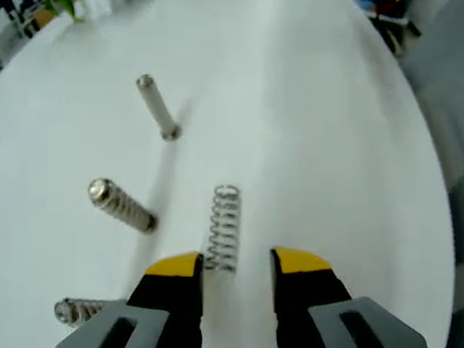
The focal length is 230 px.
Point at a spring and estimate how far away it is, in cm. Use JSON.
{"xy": [221, 246], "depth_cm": 12.6}
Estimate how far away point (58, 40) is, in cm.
41.9
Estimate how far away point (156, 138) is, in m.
0.178
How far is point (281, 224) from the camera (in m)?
0.129
